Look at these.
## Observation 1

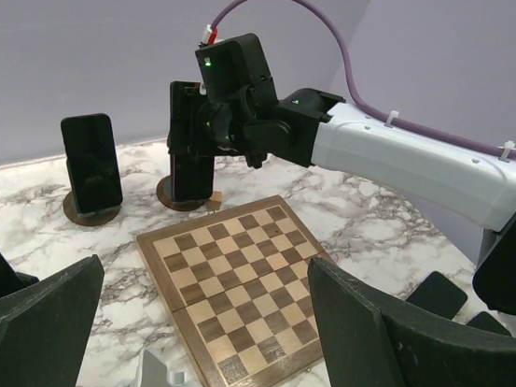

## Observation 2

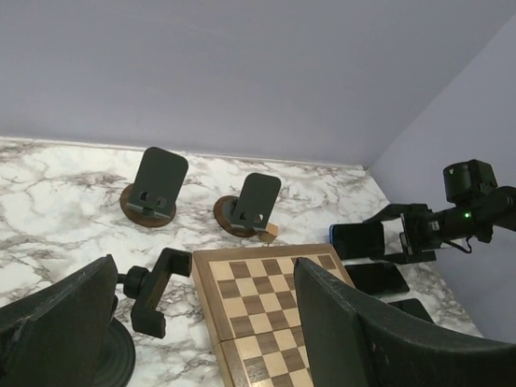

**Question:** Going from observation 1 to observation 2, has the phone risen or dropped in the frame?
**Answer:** Dropped

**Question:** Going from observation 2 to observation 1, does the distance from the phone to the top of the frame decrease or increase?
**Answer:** Decrease

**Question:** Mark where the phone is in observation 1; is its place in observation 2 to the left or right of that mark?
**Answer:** Right

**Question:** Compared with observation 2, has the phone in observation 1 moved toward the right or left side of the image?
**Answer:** Left

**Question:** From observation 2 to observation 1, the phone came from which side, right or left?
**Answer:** Right

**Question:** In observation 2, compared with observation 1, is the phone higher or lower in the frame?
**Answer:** Lower

